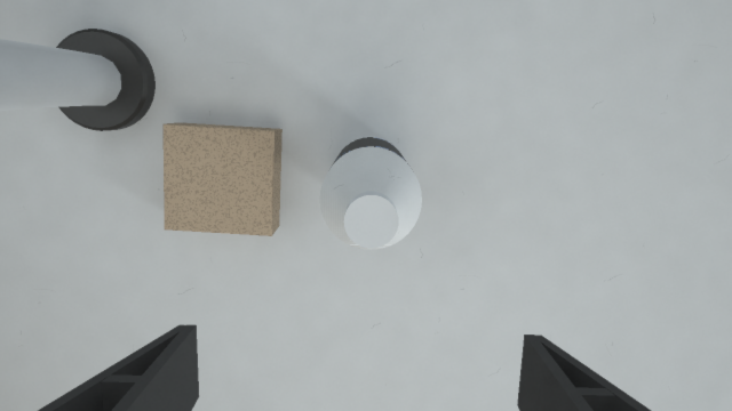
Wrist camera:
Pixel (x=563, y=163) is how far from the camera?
49.4 centimeters
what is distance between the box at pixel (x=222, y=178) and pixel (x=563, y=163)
31.8 centimeters
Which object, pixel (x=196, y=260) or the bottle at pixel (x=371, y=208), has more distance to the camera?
pixel (x=196, y=260)
